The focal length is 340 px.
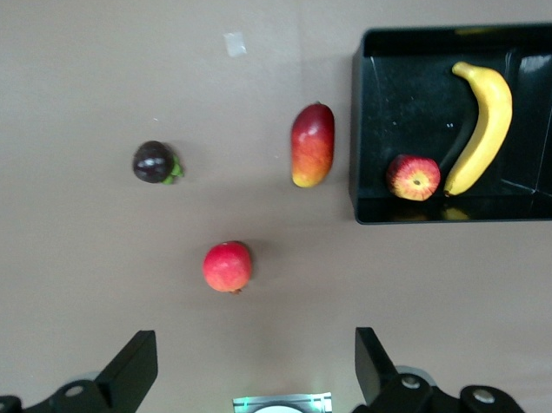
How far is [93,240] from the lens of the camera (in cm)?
57.8

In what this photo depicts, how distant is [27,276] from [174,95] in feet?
1.399

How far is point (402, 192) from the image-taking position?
47.7cm

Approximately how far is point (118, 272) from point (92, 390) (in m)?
0.542

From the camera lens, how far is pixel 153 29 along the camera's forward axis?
47.9 centimetres

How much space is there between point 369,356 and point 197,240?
0.479 m

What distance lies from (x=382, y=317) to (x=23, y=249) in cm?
64.6

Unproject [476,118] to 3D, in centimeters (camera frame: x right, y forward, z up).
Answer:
(30.6, 50.7, 13.4)

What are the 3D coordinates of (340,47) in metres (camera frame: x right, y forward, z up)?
(0.092, 0.481, 0.228)

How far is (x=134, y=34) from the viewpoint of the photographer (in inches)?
18.96

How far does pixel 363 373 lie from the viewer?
0.134 meters

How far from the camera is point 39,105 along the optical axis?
0.514 m

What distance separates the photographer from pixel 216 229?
565mm

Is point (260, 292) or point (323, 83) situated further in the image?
point (260, 292)

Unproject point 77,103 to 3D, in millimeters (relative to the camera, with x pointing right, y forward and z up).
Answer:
(-301, 512, 157)

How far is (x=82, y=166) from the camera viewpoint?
0.540m

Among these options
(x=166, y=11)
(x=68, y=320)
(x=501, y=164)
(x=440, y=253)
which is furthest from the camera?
(x=68, y=320)

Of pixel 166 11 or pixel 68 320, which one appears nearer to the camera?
pixel 166 11

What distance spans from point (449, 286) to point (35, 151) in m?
0.728

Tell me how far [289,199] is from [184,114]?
8.19 inches

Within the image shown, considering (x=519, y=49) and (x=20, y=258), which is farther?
(x=20, y=258)

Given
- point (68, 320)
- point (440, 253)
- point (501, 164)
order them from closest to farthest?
point (501, 164) < point (440, 253) < point (68, 320)

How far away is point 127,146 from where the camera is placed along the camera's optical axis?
52.9 centimetres
